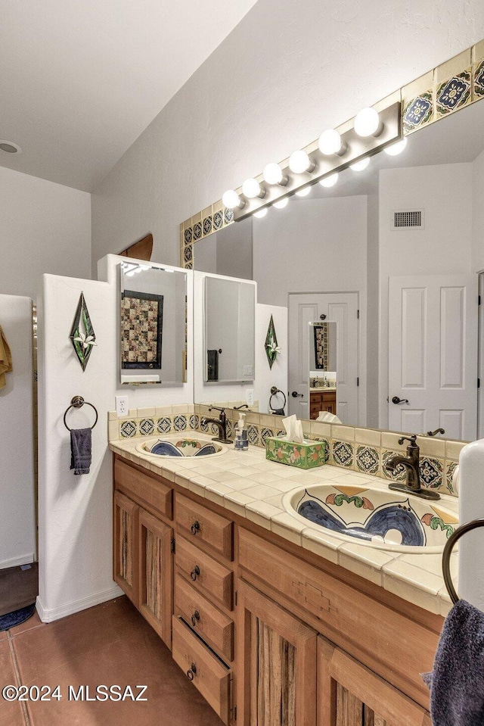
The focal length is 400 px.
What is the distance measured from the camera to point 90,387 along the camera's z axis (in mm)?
2080

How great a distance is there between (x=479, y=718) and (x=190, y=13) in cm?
274

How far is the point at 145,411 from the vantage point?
2.28 metres

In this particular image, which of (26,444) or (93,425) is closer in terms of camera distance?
(93,425)

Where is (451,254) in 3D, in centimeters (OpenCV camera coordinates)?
(65, -34, 123)

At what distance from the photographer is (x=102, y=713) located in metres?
1.49

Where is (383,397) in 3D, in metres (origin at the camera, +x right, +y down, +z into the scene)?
(0.51, 0.12, 1.42)

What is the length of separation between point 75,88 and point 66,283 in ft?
4.75

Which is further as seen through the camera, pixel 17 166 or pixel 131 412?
pixel 17 166

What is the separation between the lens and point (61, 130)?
2.89 meters

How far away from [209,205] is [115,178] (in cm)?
154

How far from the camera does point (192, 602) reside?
1424 millimetres

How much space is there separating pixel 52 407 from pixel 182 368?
760mm

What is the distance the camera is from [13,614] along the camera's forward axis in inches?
80.7

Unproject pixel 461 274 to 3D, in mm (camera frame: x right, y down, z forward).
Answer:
(675, -272, 1217)

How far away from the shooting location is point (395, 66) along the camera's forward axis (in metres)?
1.34

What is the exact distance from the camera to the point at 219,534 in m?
1.27

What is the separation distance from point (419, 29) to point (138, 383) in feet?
6.31

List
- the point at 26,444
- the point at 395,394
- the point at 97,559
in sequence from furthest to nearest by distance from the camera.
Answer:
the point at 26,444 > the point at 97,559 > the point at 395,394

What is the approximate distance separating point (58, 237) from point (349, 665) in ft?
12.6

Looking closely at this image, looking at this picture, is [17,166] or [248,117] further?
[17,166]

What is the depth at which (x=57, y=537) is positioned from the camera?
2018 millimetres

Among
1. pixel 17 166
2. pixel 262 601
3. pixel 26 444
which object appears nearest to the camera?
pixel 262 601
